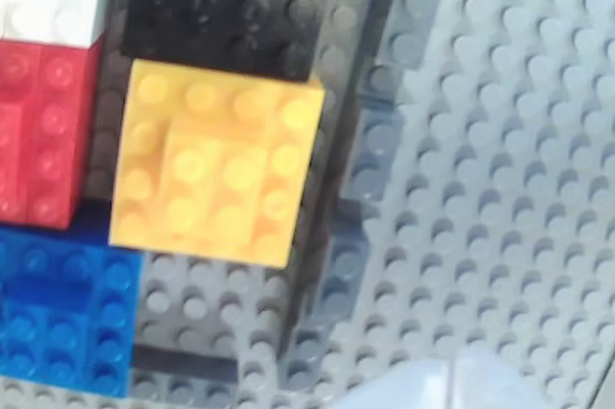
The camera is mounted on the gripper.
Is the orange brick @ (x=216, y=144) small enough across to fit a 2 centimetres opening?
nope

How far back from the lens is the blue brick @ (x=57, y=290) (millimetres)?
around 130 millimetres

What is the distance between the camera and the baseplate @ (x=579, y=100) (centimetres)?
around 16.2 centimetres

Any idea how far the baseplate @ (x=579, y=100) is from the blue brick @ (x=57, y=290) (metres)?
around 0.109 metres

